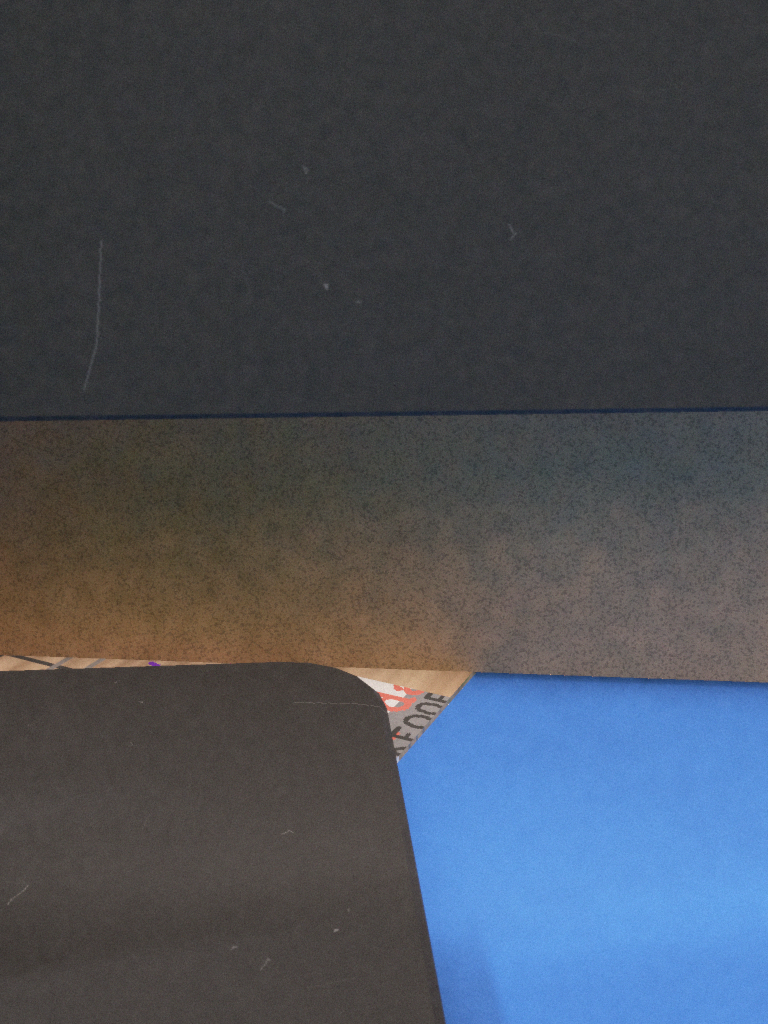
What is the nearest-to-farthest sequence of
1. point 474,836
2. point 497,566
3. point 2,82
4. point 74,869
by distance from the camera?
point 2,82 → point 74,869 → point 474,836 → point 497,566

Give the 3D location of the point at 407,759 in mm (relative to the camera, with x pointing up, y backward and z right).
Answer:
(-59, -255, 6)

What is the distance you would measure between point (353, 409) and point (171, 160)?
4.6 cm

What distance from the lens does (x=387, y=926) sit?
18.2 centimetres

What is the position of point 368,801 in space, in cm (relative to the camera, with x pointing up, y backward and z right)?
(-5.9, -21.7, -0.3)

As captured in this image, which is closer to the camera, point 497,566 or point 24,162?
point 24,162

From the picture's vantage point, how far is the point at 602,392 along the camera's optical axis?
173 mm

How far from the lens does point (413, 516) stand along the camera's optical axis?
0.282 metres

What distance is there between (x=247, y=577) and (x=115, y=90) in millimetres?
159

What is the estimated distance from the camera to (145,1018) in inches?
6.37

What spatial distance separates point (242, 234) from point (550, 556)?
5.88 inches

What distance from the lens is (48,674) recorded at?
270mm

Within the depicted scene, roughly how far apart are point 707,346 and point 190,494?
15.5 centimetres

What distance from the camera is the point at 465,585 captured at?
0.288 metres

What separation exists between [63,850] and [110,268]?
4.35 inches

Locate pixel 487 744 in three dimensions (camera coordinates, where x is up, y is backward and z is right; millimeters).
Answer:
(-57, -261, 25)

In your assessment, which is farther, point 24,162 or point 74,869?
point 74,869

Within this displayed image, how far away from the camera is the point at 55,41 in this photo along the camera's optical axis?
0.150 metres

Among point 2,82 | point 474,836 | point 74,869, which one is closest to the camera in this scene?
point 2,82

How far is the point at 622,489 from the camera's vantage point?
276 millimetres

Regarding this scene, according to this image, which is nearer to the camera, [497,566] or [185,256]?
[185,256]

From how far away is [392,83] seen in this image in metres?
0.156

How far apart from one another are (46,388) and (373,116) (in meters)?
0.065
